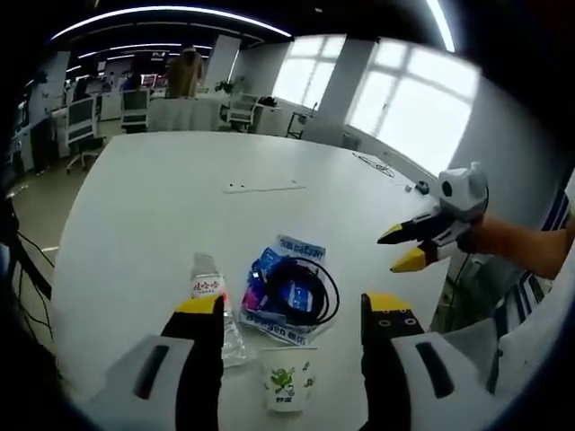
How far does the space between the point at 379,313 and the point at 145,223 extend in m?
0.41

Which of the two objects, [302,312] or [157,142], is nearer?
[302,312]

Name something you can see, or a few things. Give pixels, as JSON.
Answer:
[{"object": "paper cup", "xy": [287, 380]}]

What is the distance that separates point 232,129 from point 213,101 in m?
2.42

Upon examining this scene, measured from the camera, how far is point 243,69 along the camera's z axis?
4518 mm

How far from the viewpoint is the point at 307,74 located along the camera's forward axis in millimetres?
3099

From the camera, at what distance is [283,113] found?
3.59 metres

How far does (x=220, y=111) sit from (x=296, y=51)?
237.9 cm

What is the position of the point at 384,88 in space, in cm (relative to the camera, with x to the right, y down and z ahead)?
(136.1, -184.4, 209.2)

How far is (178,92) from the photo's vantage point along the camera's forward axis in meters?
1.74

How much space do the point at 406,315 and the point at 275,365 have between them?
155 millimetres

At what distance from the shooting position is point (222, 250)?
0.33 metres

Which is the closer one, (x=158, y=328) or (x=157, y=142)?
(x=158, y=328)

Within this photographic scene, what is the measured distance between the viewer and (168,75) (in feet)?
5.19

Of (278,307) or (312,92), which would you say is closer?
(278,307)

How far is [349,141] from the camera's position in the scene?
2438 millimetres

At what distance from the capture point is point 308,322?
0.24 m

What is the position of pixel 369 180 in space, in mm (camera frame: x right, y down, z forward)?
(447, -189, 1022)
